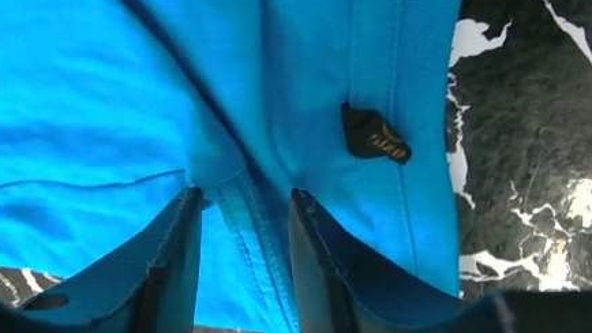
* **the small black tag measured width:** 0.016 m
